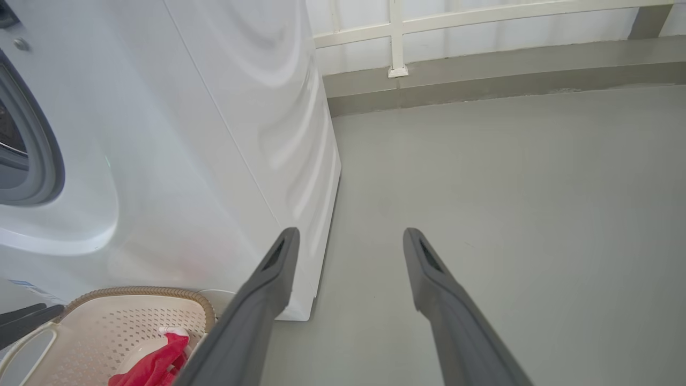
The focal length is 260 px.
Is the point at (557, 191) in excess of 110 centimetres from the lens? no
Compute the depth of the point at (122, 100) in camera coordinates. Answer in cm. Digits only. 18
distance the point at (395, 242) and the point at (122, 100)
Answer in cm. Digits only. 48
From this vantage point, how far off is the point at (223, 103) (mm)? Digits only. 237
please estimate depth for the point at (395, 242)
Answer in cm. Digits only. 56
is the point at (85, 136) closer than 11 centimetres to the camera no
